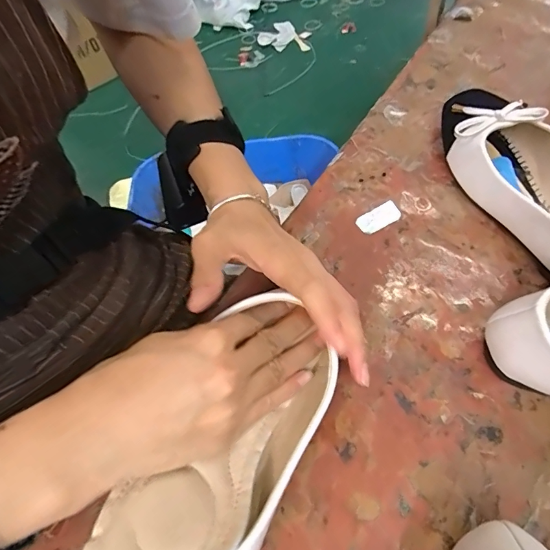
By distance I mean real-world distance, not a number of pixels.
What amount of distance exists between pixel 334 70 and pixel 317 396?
6.325 ft

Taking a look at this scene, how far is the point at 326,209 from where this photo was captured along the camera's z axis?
36.1 centimetres

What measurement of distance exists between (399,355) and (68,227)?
280 millimetres

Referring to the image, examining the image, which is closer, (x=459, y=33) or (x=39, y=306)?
(x=39, y=306)

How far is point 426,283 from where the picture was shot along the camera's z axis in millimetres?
312

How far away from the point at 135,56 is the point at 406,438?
357mm

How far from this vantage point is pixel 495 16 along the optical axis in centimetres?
48.5

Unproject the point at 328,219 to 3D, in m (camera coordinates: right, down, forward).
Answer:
(0.048, -0.049, 0.355)

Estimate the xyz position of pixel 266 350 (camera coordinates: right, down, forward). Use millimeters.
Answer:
(-4, 48, 262)

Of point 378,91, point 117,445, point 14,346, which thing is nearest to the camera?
point 117,445

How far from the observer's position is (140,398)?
0.717 feet

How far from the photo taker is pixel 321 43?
6.213 feet

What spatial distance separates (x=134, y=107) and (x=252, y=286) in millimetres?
1305

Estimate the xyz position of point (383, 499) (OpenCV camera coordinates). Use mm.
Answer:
(67, 136, 242)

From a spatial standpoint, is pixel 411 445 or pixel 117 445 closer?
pixel 117 445

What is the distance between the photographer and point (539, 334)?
216 millimetres

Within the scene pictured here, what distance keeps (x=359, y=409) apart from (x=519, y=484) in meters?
0.105

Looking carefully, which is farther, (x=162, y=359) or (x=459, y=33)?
(x=459, y=33)

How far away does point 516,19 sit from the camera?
0.483 m

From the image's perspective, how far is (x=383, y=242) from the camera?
337 millimetres

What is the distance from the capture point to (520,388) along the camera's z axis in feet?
0.849

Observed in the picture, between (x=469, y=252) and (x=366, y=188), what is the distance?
0.352 ft

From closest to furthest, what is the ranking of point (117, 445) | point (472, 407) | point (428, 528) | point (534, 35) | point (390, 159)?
1. point (117, 445)
2. point (428, 528)
3. point (472, 407)
4. point (390, 159)
5. point (534, 35)
